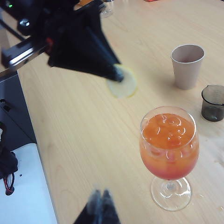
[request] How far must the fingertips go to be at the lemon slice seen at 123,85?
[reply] Approximately 16.9 cm.
